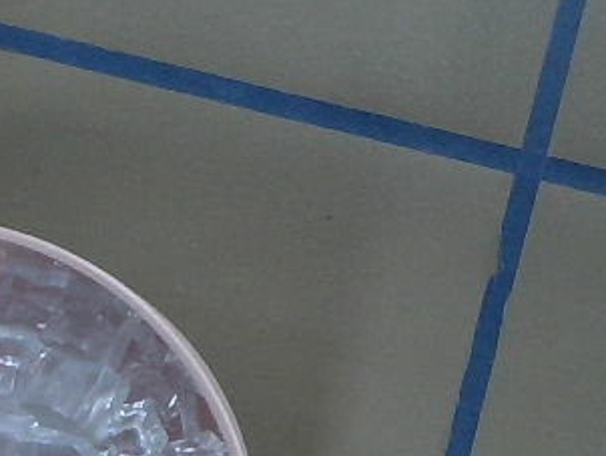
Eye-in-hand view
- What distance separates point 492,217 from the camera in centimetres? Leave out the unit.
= 35.7
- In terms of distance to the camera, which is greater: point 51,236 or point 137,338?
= point 51,236
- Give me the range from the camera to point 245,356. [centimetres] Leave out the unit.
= 36.8
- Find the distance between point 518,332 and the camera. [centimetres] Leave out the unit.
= 35.4
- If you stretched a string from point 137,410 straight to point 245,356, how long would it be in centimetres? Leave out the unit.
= 6.0
